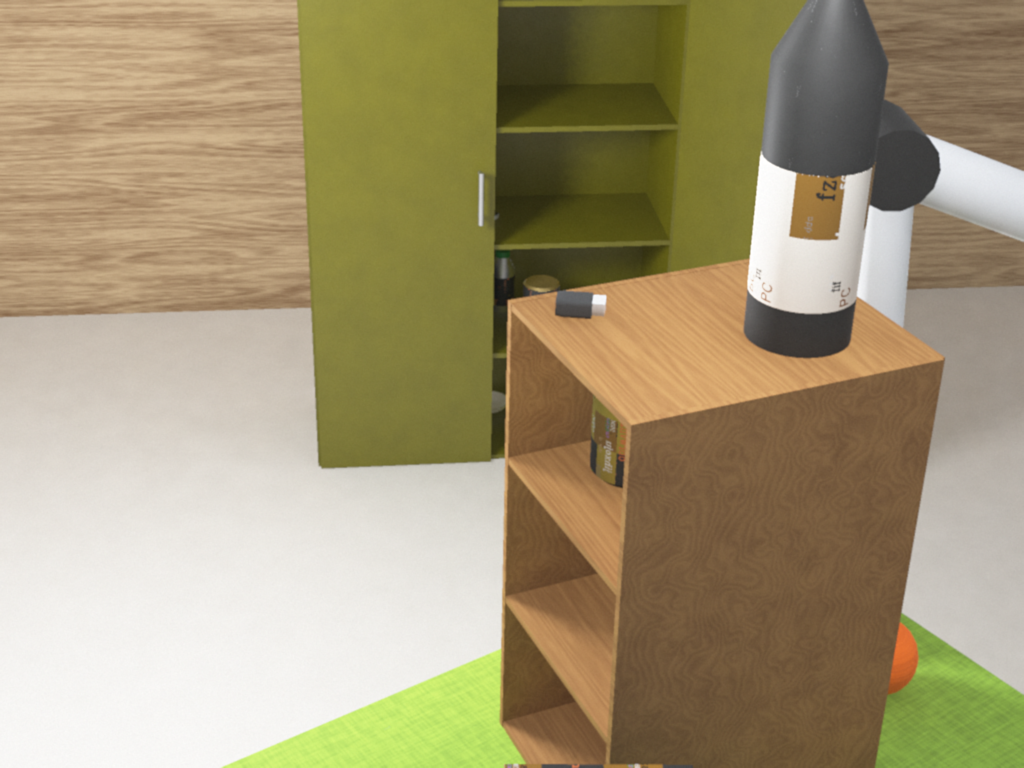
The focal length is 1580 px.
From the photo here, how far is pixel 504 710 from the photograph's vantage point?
155.7cm

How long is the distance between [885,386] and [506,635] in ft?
1.524

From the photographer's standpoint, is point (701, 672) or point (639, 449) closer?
point (639, 449)

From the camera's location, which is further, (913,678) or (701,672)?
(913,678)

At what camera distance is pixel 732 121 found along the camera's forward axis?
2.909 metres

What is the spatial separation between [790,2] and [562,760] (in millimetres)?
1644

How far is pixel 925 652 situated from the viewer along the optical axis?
1.683m

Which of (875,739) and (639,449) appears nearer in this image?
(639,449)

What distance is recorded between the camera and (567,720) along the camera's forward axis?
1.566 metres

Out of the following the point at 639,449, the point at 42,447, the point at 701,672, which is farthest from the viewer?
the point at 42,447

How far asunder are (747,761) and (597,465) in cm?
29.6

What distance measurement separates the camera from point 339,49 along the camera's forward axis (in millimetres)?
2848

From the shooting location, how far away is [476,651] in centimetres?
275.3

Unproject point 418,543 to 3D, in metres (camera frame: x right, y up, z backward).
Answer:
(-0.180, -0.308, -3.040)

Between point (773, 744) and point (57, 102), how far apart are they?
273.6cm

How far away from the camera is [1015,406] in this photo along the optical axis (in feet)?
11.692

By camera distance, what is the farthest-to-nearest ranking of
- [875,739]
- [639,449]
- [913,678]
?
[913,678]
[875,739]
[639,449]

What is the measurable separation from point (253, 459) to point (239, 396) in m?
0.277

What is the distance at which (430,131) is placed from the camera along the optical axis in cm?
294.2

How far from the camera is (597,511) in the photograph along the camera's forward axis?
1341 mm

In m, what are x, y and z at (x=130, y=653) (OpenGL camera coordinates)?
(-0.661, -0.467, -2.730)

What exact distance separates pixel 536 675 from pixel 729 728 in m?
0.250

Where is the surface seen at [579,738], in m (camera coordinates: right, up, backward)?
(0.066, -0.347, -1.544)
